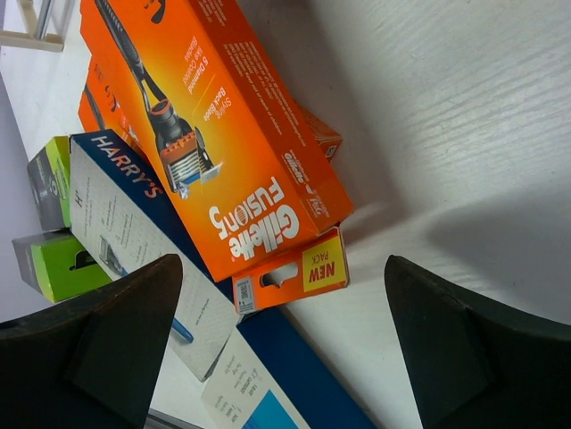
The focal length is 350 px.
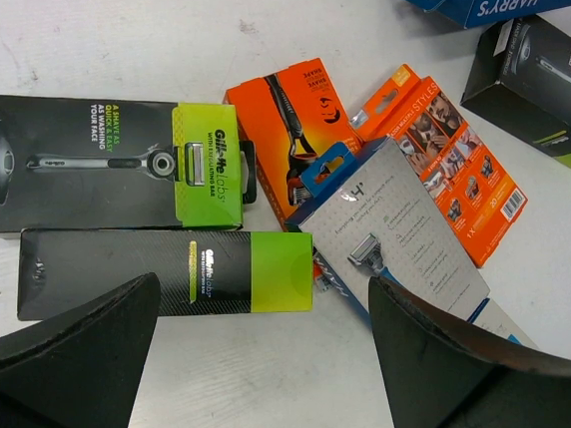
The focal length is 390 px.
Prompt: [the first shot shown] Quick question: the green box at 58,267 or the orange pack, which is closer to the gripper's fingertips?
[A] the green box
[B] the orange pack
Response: B

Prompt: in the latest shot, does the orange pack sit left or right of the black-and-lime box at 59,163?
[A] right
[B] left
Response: A

